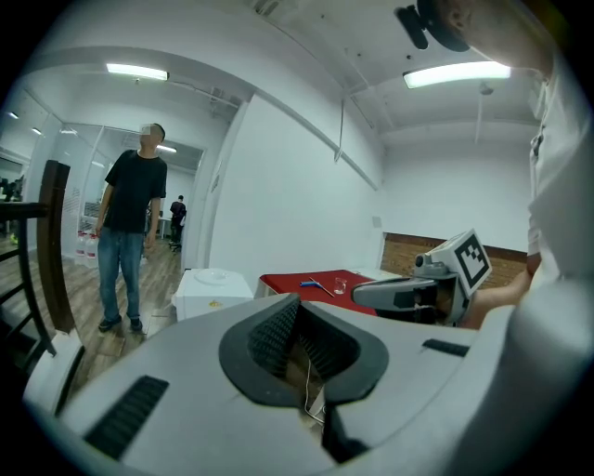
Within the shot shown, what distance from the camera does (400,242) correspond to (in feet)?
6.94

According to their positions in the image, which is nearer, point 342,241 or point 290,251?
point 290,251

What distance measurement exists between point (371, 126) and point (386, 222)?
5.535ft

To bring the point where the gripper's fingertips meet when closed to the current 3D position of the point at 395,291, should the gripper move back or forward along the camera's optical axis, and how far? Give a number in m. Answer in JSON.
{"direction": "forward", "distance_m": 0.028}

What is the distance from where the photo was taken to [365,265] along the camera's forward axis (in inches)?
86.64

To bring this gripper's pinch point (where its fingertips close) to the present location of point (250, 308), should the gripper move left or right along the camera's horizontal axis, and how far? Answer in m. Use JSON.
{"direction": "left", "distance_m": 0.038}

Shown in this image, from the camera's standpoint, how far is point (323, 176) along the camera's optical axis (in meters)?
1.36

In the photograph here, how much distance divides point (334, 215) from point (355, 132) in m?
1.27

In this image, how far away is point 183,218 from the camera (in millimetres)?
3180

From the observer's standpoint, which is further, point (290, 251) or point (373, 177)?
point (373, 177)

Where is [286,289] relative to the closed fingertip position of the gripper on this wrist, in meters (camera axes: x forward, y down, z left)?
(0.768, 0.297, 0.082)

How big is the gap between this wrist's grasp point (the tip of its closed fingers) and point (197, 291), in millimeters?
522

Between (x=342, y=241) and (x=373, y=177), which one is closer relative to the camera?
(x=342, y=241)

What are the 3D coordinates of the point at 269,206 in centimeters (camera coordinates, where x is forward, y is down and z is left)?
(102.5, -21.5, 20.9)

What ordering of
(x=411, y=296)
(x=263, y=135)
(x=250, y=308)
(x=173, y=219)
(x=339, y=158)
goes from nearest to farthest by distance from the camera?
(x=250, y=308) < (x=411, y=296) < (x=263, y=135) < (x=339, y=158) < (x=173, y=219)

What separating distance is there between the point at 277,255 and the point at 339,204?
0.94 m

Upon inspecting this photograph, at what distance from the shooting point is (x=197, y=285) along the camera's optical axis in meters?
0.47

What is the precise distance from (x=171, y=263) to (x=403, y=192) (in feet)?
15.47

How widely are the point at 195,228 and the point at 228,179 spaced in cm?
200.2

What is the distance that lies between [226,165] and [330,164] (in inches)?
42.16

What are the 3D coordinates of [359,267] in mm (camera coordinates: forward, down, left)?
(2082, 498, -974)

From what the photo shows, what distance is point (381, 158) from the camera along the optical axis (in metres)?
2.25

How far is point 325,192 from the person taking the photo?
1.40 metres

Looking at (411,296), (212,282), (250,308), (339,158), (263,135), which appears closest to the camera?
(250,308)

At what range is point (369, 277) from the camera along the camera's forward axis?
1545mm

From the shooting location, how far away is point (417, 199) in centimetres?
187.3

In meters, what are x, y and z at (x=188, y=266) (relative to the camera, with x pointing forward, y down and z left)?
(2.191, 0.567, 2.006)
